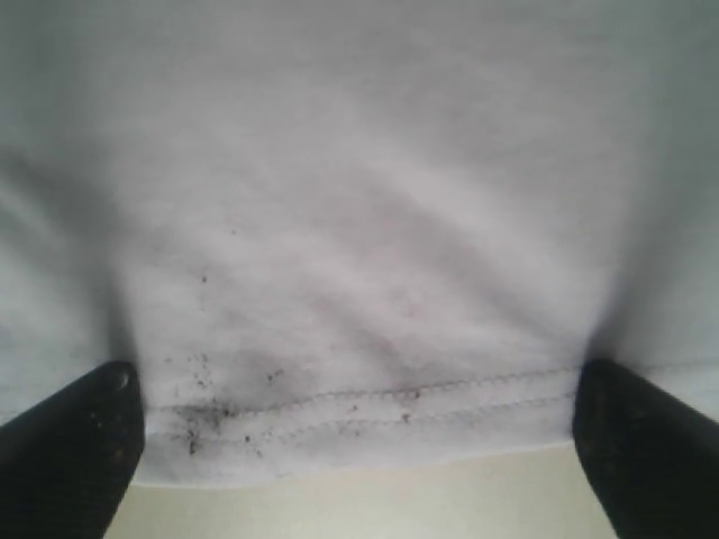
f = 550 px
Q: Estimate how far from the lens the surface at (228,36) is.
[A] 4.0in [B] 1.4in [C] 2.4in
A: A
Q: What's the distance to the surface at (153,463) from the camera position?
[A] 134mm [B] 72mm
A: A
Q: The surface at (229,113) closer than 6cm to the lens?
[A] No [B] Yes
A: A
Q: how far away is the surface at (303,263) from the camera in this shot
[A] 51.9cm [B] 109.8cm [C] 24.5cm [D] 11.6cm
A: D
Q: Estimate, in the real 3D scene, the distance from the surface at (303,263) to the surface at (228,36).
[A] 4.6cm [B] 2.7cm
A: A
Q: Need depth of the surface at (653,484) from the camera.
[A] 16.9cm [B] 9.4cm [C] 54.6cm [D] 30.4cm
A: B
